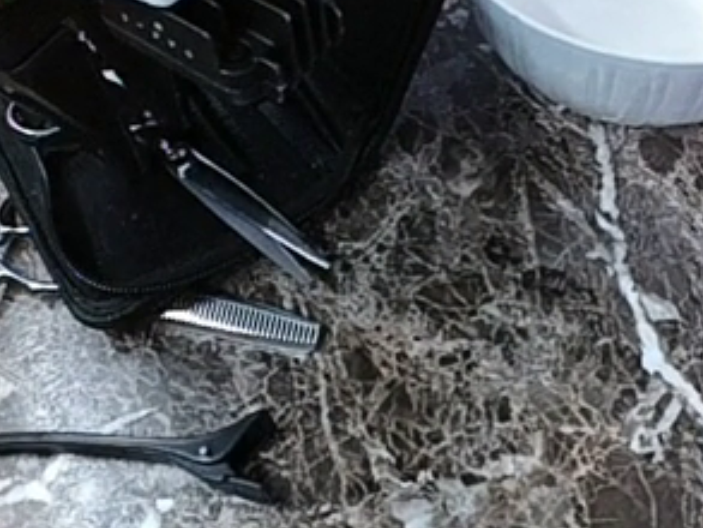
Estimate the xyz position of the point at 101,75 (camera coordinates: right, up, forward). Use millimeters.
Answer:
(-74, 56, 232)

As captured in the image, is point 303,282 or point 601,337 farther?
point 303,282

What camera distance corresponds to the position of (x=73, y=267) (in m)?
0.26

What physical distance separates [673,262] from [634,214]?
0.02m

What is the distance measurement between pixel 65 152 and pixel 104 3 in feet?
0.42

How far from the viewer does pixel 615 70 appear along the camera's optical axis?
21.0 centimetres

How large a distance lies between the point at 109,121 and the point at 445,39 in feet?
0.43

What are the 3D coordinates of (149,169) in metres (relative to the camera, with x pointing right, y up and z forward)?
(-0.071, 0.034, 0.284)

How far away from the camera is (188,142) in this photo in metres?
0.28

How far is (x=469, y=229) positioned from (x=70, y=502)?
0.15 metres

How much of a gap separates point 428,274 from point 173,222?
8.7 centimetres

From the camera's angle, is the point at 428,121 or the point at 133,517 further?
the point at 428,121

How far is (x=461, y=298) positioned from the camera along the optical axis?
0.25 m

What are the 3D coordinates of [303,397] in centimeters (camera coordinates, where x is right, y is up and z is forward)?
(-1.5, -4.0, 24.5)

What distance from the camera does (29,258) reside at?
0.954 feet

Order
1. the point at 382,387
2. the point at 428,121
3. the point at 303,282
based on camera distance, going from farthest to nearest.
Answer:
the point at 428,121 → the point at 303,282 → the point at 382,387

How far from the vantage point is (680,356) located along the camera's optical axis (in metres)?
0.23

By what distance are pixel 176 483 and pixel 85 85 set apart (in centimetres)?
12.0

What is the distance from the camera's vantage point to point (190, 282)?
26.1 cm

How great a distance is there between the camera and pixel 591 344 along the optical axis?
0.24 metres

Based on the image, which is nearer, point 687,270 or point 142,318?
point 687,270

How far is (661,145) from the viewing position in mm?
266

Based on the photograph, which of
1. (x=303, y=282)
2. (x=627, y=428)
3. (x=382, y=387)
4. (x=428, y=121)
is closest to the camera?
(x=627, y=428)
